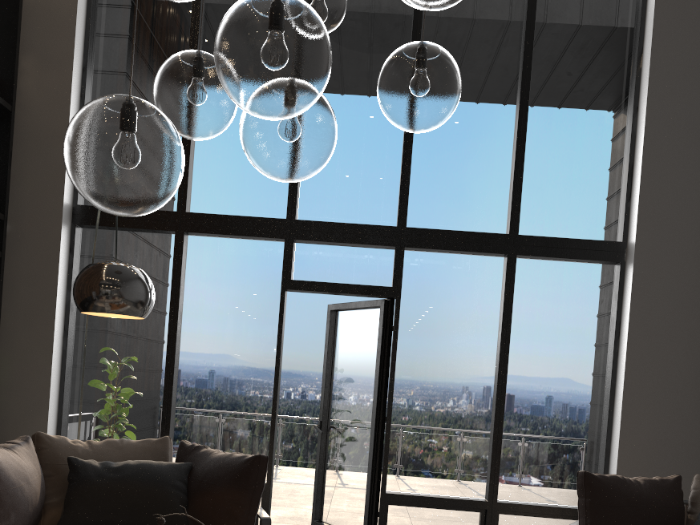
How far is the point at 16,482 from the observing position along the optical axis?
9.97 ft

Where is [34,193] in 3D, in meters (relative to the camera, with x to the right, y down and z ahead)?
(-2.39, -0.51, 5.46)

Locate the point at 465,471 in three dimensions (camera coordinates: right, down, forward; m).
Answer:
(0.91, 1.62, 5.31)

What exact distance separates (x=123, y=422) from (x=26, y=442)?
6.37 feet

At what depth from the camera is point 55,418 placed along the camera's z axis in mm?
5297

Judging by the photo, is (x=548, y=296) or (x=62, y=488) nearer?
(x=62, y=488)

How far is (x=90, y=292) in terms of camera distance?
8.90ft

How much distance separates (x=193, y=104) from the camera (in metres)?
2.01

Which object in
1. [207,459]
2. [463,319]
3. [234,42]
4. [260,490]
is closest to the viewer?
[234,42]

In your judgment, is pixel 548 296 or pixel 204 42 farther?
pixel 204 42

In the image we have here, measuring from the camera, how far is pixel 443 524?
5.22m

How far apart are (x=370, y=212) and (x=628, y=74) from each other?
7.35 feet

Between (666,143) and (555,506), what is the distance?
281 centimetres

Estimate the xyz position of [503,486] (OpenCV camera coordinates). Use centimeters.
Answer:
(121, 173, 528)

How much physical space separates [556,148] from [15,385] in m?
4.54

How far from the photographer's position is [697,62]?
5532mm

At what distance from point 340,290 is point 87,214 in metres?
2.06

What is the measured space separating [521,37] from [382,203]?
1670 mm

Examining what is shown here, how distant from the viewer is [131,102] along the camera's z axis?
143 centimetres

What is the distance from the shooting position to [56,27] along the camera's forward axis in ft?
18.6

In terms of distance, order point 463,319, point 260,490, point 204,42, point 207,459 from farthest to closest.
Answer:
point 204,42
point 463,319
point 207,459
point 260,490

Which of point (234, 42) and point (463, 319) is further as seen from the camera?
point (463, 319)

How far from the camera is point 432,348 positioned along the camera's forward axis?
5.48 meters
